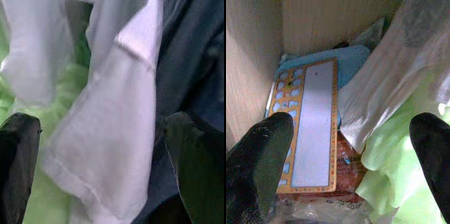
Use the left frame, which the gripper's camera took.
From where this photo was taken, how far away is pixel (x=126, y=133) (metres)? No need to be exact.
0.17

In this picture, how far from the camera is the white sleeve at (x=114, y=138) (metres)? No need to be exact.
0.18

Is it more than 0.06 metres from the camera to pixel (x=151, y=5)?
yes

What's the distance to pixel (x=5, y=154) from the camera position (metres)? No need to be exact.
0.07

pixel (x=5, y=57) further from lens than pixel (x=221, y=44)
yes

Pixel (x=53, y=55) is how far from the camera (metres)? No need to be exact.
0.31

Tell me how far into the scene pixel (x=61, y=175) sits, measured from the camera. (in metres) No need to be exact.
0.21

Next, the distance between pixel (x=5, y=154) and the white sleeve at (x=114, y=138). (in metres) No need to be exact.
0.12

